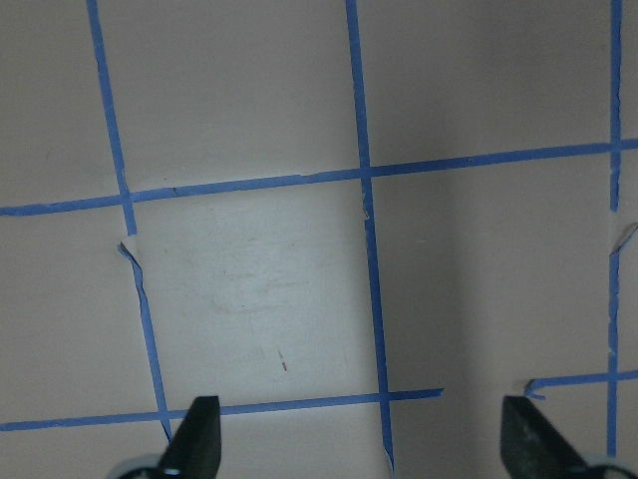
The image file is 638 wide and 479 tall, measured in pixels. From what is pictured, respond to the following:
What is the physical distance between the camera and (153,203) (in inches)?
18.23

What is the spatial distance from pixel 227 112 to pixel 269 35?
0.081m

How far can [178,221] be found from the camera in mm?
466

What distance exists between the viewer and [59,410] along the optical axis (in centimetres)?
50.7

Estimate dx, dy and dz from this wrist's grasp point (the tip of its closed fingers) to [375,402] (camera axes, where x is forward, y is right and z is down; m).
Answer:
(0.337, 0.044, 0.119)

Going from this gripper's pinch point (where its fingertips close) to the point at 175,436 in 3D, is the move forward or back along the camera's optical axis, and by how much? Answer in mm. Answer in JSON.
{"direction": "back", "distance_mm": 41}

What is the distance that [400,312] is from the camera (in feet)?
1.571

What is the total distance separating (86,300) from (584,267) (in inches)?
20.26

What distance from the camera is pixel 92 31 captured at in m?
0.434

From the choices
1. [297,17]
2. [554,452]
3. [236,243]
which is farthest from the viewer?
[236,243]

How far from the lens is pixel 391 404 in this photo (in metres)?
0.498

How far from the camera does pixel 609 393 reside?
491 mm

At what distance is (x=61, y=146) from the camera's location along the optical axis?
0.454m

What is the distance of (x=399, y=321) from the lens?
48.0 centimetres

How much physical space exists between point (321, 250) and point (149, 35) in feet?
0.862

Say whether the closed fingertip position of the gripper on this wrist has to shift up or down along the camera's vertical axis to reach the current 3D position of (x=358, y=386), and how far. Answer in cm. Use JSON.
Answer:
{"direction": "down", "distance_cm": 10.0}

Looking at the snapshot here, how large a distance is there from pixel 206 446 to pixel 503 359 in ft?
1.398

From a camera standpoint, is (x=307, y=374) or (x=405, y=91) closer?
(x=405, y=91)

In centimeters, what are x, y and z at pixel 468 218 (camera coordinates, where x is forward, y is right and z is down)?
(45.9, 14.4, -2.0)

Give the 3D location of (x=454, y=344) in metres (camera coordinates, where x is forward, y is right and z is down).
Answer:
(0.484, 0.137, 0.111)

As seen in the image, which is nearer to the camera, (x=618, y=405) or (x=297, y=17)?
(x=297, y=17)

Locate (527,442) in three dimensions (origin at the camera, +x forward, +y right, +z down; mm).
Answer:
(126, 56, 56)

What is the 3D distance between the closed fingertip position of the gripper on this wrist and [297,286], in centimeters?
31.8

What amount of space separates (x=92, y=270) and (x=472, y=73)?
0.426 metres

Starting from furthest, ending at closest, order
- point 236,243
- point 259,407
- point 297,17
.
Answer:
1. point 259,407
2. point 236,243
3. point 297,17

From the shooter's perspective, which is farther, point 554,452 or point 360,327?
point 360,327

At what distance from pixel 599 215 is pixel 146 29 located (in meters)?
0.474
